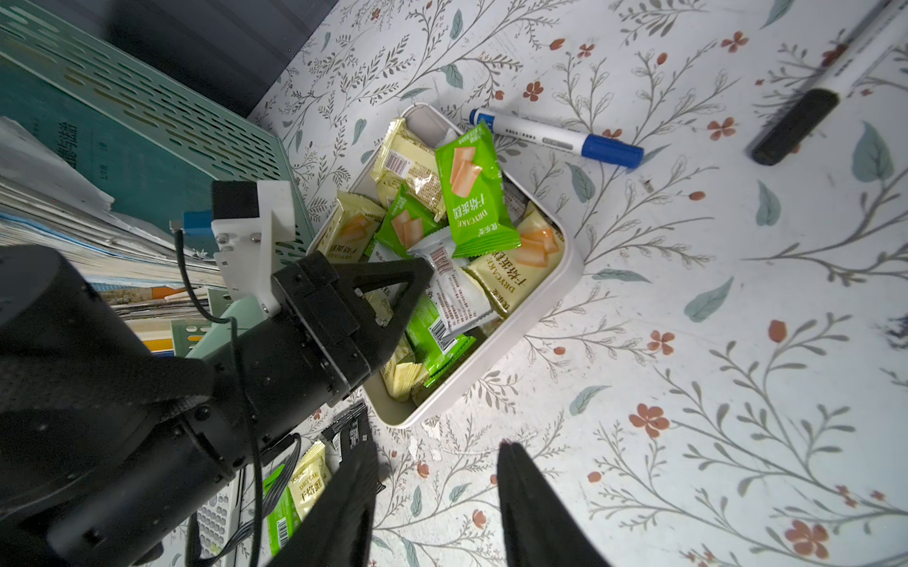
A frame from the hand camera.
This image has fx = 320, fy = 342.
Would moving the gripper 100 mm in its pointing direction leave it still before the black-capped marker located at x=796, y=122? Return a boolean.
true
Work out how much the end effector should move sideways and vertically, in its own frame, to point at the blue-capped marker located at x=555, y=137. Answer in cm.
In the tool frame, pointing the fingers straight at the blue-capped marker located at x=555, y=137 calls for a shift of 8.6 cm to the right and 6.9 cm up.
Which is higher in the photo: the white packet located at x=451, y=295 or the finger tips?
The white packet located at x=451, y=295 is higher in the photo.
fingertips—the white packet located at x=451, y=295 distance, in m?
The fingertips are 0.141 m from the white packet located at x=451, y=295.
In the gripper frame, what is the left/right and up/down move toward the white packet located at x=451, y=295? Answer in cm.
Aligning the claw with the white packet located at x=451, y=295 in the tool frame takes 0.6 cm to the right and 2.5 cm down.
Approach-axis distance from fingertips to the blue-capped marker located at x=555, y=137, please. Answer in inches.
That'd be 7.9 in.
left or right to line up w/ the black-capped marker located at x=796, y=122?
My answer: right.
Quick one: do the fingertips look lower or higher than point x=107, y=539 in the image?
The fingertips are higher in the image.
